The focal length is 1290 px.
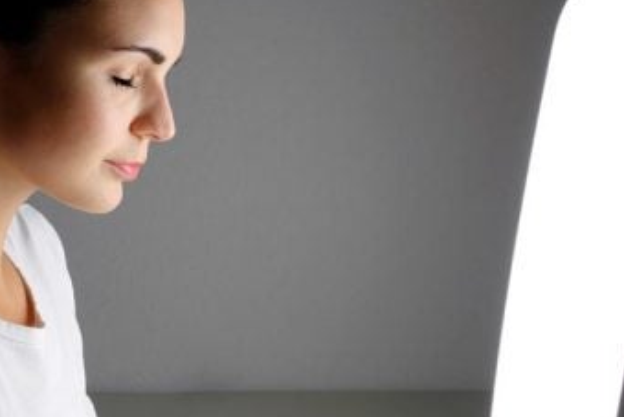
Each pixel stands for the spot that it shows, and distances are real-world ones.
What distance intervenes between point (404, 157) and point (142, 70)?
0.60 meters

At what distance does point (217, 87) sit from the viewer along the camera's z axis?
1.37m

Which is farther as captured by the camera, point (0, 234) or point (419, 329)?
point (419, 329)

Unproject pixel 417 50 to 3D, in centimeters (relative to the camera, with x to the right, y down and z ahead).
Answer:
(11, -17, 136)

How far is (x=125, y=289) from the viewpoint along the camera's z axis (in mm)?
1425

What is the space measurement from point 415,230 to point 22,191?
24.8 inches

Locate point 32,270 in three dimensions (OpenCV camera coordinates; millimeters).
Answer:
(-212, 47, 974)

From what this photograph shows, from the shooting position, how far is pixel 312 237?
1416 millimetres

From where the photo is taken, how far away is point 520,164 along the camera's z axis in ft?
4.59

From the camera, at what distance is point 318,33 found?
1.36 m

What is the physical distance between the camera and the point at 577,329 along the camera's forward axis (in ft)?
2.40

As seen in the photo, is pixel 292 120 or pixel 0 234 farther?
pixel 292 120

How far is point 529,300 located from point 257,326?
66 cm

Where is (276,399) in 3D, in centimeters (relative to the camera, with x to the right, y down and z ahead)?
(-4, 21, 143)

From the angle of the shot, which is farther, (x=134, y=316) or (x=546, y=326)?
(x=134, y=316)

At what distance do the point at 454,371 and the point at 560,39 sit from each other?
0.69m

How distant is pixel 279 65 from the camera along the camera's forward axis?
1362 mm

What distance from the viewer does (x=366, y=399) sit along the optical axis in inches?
56.8

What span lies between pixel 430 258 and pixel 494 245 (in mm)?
72

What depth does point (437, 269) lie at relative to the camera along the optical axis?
143cm

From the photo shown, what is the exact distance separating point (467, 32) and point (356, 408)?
16.7 inches
